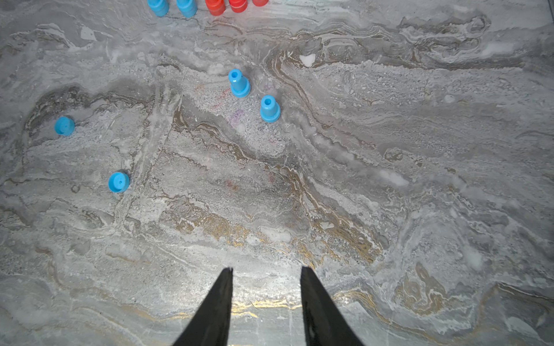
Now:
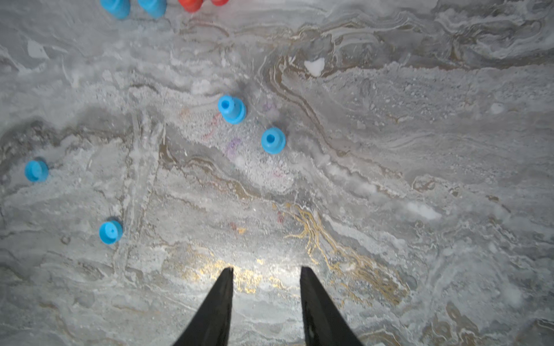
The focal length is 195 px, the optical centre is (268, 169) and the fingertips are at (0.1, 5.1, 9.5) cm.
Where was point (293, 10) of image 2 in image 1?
[293, 19]
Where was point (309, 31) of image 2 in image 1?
[304, 34]
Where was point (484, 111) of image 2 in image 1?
[439, 100]
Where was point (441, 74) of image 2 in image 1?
[405, 71]
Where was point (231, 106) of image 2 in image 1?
[239, 76]
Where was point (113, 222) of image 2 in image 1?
[122, 174]
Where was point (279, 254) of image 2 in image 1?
[267, 211]
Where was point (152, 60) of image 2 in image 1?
[179, 46]
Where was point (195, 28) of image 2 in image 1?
[216, 27]
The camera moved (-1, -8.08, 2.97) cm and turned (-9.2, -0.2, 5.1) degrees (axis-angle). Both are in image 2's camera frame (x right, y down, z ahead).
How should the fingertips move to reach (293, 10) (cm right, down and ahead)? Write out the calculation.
Match in image 1: (293, 19)
Lens distortion: small, but non-square pixels can throw off triangulation
Depth by eye ≈ 20.9 cm
Right of the camera ≈ 2.7 cm
Down from the camera ≈ -15.9 cm
From the fingertips = (right, down, depth) - fingertips = (2.7, -15.9, 20.9) - (0.1, 5.1, 9.5) = (2.6, -21.0, 11.4) cm
Between the fingers? no
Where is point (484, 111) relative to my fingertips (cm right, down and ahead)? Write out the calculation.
Match in image 1: (439, 100)
Lens distortion: small
With the camera's turn undone = (439, 100) rotated by (9.2, 0.2, -5.1) degrees = (445, 45)
Shift in y = 45 - 111 = -66 px
Pixels from centre = 45 - 169 = -124 px
Depth = (focal length × move down - pixels from centre × move ahead) / shift = (195 × (-8.08) - (-124) × 2.97) / (-66) = (-1575.6 - (-368.28)) / (-66) = -1207.32 / (-66) = 18.3 cm
Right of the camera ≈ 20.4 cm
Down from the camera ≈ -5.0 cm
From the fingertips = (right, down, depth) - fingertips = (20.4, -5.0, 18.3) - (0.1, 5.1, 9.5) = (20.3, -10.1, 8.8) cm
Between the fingers? no
